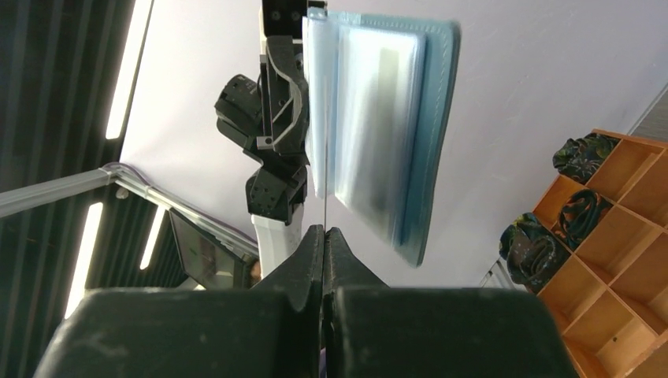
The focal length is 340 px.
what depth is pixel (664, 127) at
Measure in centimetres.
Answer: 48.5 centimetres.
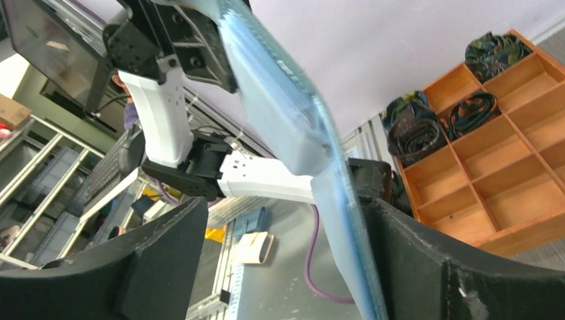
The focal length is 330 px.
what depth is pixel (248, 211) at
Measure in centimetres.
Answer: 93.9 centimetres.
